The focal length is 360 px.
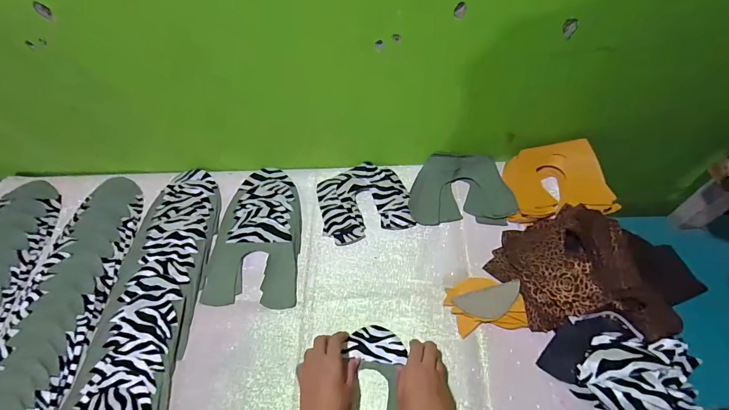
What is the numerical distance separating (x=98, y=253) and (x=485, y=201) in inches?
27.78

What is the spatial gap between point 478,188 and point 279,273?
386 millimetres

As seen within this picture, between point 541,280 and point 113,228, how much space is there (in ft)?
2.47

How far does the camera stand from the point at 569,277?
1.689ft

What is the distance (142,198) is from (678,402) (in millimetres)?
915

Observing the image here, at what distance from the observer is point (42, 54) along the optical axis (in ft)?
2.29

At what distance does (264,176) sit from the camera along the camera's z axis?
730 mm

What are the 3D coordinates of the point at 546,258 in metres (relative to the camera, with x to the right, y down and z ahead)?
(0.276, 0.081, 0.545)

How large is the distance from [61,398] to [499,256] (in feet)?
2.27

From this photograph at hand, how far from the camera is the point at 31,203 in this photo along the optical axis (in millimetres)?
731

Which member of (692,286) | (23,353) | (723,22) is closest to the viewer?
(723,22)

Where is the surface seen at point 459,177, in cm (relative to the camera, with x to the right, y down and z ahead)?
(17.8, -5.2, 67.7)

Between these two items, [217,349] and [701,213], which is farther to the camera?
[701,213]

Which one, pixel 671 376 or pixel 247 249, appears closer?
pixel 671 376

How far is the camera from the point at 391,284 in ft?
1.94

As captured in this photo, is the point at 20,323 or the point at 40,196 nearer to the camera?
the point at 20,323

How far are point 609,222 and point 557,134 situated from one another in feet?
0.70

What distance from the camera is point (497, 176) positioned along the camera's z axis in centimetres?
66.6

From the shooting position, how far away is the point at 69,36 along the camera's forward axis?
72.2 cm

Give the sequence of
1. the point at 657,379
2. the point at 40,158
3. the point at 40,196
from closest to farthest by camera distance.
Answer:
the point at 657,379, the point at 40,196, the point at 40,158

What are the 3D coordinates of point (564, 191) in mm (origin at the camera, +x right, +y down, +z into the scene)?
(347, -23, 624)

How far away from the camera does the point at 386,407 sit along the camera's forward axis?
19.41 inches

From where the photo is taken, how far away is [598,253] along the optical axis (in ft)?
1.77
